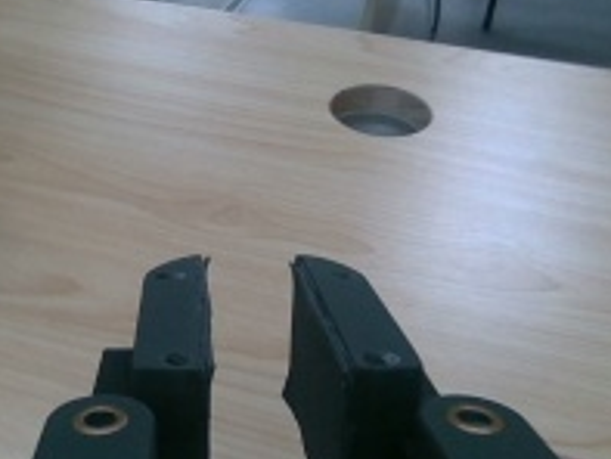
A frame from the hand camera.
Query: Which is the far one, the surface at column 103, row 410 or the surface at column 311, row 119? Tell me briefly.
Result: Probably the surface at column 311, row 119.
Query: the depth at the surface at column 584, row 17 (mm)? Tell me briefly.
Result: About 2121 millimetres from the camera.
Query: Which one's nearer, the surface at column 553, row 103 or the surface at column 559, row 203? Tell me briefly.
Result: Looks like the surface at column 559, row 203.
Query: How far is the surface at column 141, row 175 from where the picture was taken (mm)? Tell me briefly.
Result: That's 289 millimetres.
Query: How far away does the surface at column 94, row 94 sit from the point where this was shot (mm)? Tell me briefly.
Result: Estimated at 339 millimetres.
